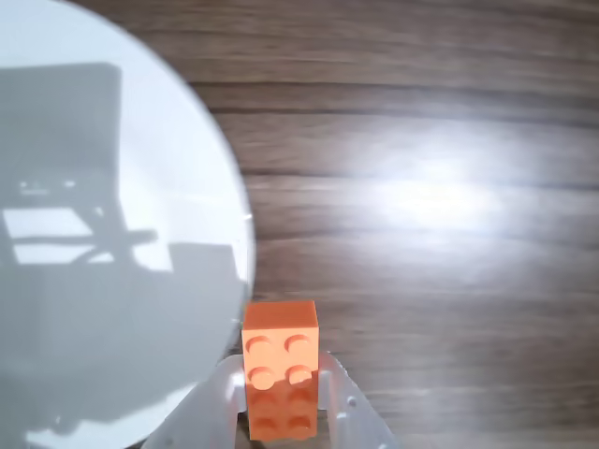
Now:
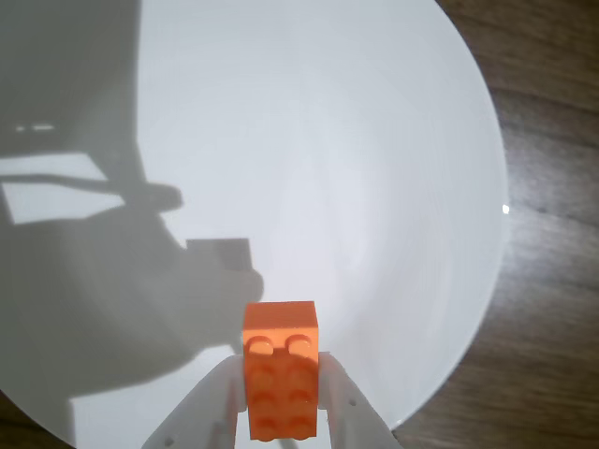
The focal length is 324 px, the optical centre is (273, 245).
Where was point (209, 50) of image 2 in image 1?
out of view
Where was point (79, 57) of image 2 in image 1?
out of view
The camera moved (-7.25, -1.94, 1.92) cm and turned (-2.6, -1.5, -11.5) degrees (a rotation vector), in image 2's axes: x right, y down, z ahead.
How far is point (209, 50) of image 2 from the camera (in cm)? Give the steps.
Same point in image 1: out of view, so can't triangulate
Estimated depth ≈ 10.1 cm
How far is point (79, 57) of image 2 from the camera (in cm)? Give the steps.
Same point in image 1: out of view, so can't triangulate
Estimated depth ≈ 10.3 cm
